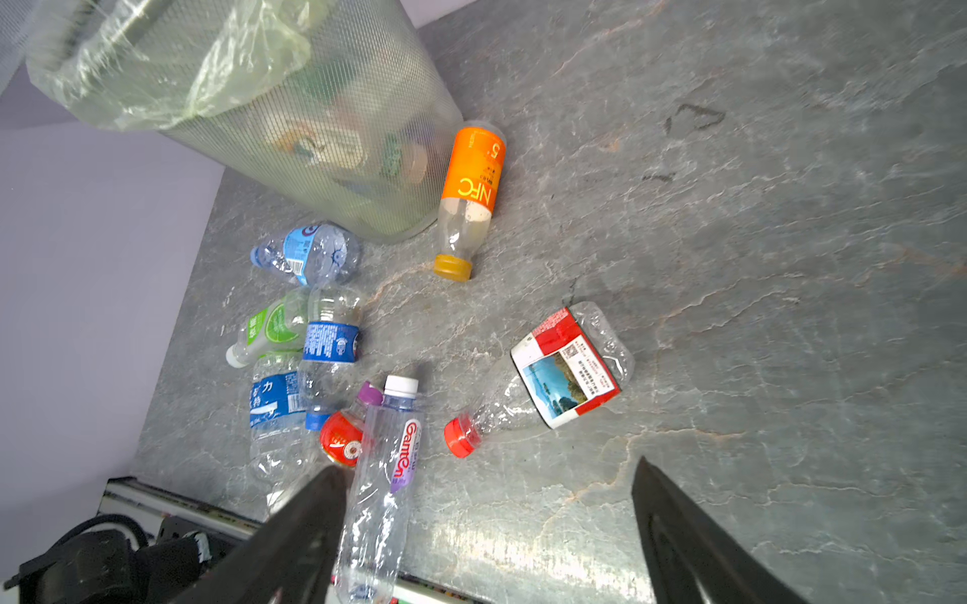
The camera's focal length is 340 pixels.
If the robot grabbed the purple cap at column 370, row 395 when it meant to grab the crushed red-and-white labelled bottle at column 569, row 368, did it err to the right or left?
left
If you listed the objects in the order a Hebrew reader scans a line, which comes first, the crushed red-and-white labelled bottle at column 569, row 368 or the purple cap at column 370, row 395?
the crushed red-and-white labelled bottle
